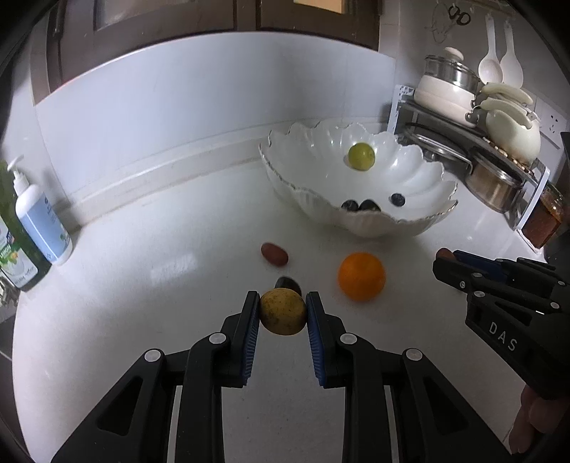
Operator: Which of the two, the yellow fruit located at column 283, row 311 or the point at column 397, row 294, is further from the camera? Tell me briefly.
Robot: The point at column 397, row 294, I'd say.
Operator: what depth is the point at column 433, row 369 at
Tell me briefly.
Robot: Depth: 0.050 meters.
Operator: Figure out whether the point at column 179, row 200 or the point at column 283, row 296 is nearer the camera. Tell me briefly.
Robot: the point at column 283, row 296
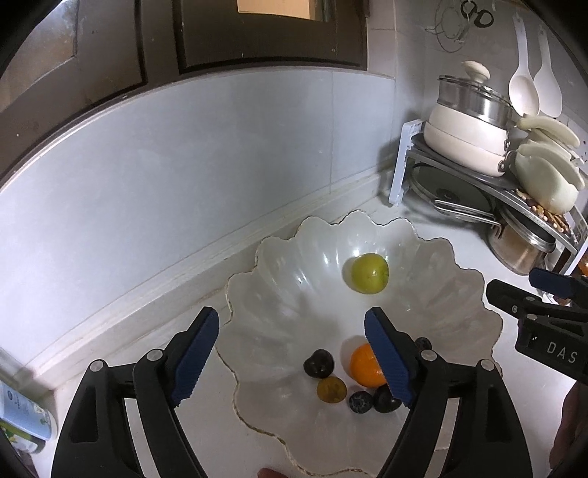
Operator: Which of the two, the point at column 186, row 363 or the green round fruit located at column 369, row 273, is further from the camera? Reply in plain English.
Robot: The green round fruit located at column 369, row 273, I'd say.
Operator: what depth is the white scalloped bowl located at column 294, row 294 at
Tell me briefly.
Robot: Depth: 0.253 meters.
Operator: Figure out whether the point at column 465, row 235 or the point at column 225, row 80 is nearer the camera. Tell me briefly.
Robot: the point at column 225, row 80
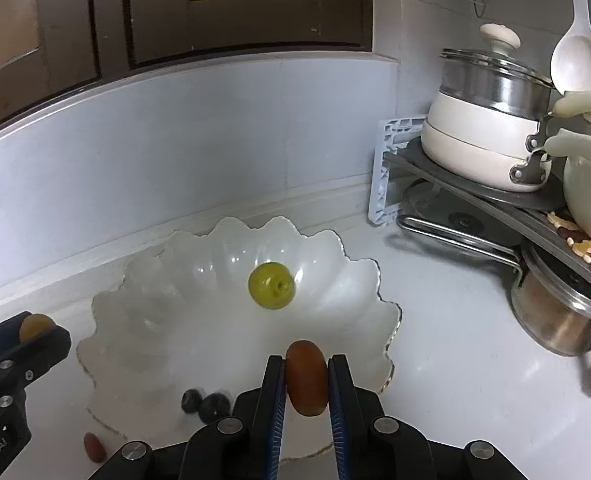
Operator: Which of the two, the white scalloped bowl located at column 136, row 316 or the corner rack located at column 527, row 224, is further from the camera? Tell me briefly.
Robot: The white scalloped bowl, I'd say.
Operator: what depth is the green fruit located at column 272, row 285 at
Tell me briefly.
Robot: Depth: 0.315 meters.
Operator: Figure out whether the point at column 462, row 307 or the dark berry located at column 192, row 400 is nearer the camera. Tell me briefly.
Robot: the dark berry located at column 192, row 400
